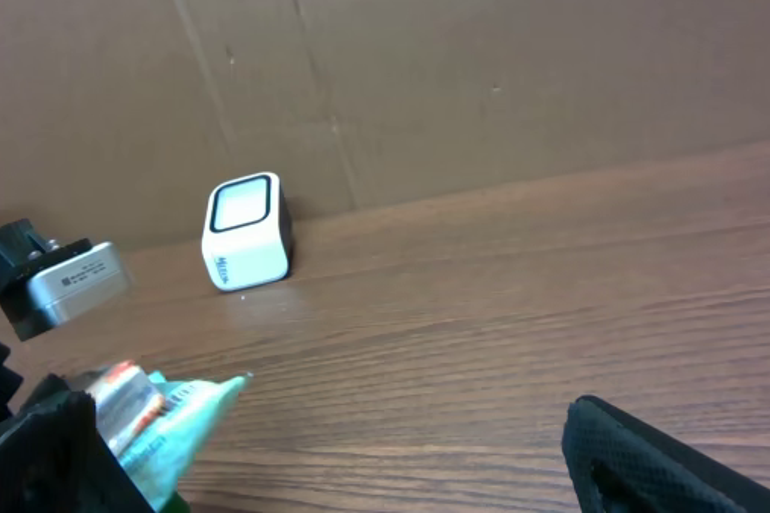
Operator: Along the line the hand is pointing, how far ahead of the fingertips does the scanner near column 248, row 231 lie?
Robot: 409 mm.
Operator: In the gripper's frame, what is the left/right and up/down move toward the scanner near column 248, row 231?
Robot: Left: 91 mm, down: 141 mm.
